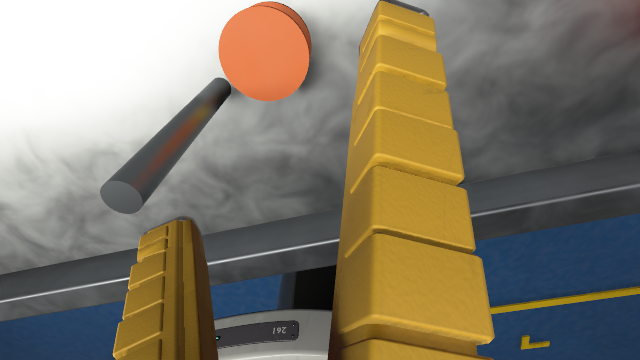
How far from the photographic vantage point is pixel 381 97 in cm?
6.4

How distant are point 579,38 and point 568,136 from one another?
0.10 m

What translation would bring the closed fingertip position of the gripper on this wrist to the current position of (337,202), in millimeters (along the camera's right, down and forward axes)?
(18, 18, 243)

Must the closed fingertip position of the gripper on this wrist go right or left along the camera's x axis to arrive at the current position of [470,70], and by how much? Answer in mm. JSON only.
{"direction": "right", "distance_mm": 136}

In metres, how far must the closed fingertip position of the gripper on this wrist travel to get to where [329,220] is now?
0.23

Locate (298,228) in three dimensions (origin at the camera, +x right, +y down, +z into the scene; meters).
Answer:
(-0.024, 0.055, 0.372)

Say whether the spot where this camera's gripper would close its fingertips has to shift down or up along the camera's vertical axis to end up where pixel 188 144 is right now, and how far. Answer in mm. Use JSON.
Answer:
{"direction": "up", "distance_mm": 32}

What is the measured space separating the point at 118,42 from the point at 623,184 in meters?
0.48

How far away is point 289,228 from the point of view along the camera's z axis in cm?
37.6

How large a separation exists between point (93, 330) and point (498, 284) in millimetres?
2363

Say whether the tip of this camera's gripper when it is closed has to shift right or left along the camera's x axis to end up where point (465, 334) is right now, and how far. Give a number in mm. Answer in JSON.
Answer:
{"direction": "right", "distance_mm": 16}

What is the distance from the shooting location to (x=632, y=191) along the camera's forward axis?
303 mm

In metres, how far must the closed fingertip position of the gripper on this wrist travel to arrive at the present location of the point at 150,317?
0.07

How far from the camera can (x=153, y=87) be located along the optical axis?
0.31 metres

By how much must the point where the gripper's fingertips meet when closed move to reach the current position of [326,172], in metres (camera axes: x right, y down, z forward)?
(0.005, -0.017, 0.221)

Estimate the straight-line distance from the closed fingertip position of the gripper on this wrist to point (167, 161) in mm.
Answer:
103

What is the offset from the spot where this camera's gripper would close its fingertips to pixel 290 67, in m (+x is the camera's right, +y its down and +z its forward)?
(-0.025, -0.095, 0.109)

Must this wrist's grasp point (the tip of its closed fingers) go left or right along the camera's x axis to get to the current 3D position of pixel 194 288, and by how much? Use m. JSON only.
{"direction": "left", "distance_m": 0.043}

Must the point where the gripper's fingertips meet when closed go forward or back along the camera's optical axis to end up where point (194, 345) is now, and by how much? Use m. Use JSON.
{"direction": "back", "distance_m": 0.053}

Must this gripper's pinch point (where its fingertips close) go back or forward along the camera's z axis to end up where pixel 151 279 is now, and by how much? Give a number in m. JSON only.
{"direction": "back", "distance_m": 0.028}
